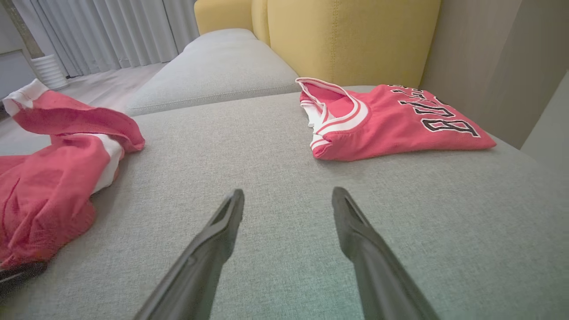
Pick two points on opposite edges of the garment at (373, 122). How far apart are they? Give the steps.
Physical size ≈ 22.3 cm
Opposite edges: (308, 117), (486, 133)
Size in the image = √((486 - 308)² + (133 - 117)²) = 179 px
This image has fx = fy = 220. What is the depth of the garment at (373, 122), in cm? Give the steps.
Distance = focal length · physical size / size in the image = 220 · 22.3 / 179 = 27.4 cm
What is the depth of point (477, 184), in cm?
21.5
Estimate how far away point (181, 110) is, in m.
0.411
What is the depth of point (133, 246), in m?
0.179
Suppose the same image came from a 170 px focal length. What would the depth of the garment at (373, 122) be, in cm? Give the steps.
Distance = focal length · physical size / size in the image = 170 · 22.3 / 179 = 21.2 cm
